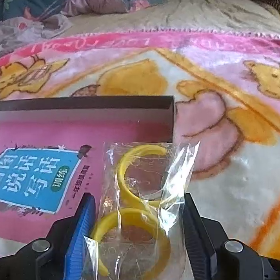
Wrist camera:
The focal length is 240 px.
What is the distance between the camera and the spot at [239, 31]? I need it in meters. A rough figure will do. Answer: About 0.61 m from the camera.
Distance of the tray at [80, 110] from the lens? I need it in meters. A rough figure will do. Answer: The camera is 0.31 m from the tray at [80, 110].
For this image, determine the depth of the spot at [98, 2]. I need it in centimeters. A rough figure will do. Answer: Maybe 105 cm.
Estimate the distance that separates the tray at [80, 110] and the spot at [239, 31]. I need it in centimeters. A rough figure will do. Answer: Around 55 cm, point to point.
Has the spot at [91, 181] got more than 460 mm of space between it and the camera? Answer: no
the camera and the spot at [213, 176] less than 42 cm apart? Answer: yes
